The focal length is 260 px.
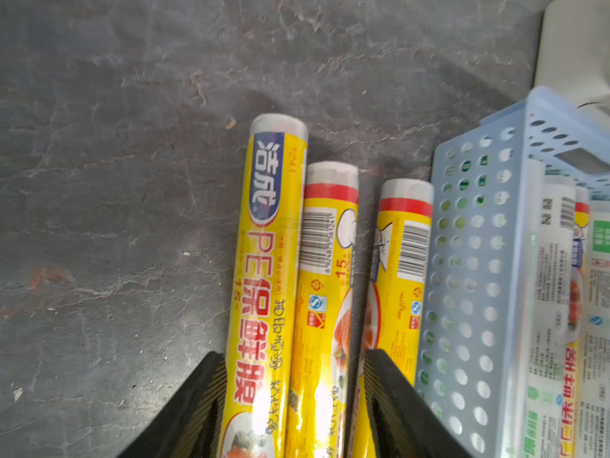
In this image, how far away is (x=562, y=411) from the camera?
0.236 meters

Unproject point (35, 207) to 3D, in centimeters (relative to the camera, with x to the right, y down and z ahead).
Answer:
(-15.4, -1.2, 13.7)

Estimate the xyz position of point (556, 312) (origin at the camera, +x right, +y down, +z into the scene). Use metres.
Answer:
(0.222, 0.069, 0.241)

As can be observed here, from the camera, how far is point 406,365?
0.607 ft

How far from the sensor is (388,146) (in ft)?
0.772

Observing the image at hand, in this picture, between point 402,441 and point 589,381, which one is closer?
point 402,441

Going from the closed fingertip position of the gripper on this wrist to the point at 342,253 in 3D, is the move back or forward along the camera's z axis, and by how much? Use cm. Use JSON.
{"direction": "forward", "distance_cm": 7.2}

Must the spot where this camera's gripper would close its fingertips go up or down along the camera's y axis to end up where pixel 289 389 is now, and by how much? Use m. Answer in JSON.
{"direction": "down", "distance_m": 0.049}

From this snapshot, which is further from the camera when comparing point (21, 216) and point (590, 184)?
point (590, 184)

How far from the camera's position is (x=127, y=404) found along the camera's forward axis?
0.152 metres

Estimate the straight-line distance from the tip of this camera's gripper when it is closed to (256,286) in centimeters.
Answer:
6.0

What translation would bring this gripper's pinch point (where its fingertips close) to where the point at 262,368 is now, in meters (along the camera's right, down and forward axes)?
(-0.019, 0.026, 0.050)

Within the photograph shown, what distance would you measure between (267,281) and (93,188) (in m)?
0.118

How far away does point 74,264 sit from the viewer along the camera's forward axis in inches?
5.63

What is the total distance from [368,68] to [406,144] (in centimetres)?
7.2

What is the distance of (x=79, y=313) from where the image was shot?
144mm

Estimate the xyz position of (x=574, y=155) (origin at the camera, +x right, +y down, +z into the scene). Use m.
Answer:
(0.235, -0.060, 0.236)

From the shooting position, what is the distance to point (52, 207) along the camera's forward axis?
0.458 feet

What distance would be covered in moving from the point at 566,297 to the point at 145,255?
1.148 feet

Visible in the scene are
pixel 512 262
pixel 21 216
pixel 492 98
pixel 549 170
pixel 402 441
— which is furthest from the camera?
pixel 492 98

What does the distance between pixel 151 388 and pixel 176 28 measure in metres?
0.223

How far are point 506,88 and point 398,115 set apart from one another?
0.164m

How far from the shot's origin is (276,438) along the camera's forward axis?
149mm

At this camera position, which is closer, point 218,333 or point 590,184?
point 218,333

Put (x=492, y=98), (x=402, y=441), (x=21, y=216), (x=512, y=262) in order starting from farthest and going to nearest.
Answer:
(x=492, y=98)
(x=512, y=262)
(x=21, y=216)
(x=402, y=441)

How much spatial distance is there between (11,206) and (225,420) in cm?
16.6

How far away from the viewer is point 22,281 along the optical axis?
134mm
